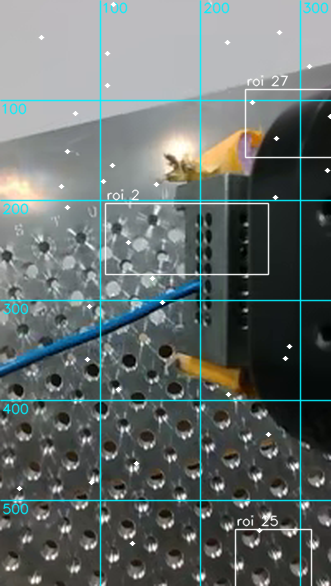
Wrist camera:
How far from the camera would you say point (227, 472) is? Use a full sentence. Point (227, 472) is at a depth of 10.2 inches.
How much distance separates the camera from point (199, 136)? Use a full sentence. The camera sees point (199, 136) at a depth of 10.5 inches.
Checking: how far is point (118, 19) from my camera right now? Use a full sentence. Seen from the camera, point (118, 19) lies at a depth of 10.6 inches.
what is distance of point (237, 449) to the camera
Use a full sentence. The distance between the lens and point (237, 449) is 10.2 inches.
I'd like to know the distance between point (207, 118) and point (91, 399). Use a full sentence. Measured point to point, point (207, 118) and point (91, 399) are 6.4 inches apart.
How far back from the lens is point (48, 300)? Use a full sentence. The estimated depth of point (48, 300) from the camera is 10.3 inches.
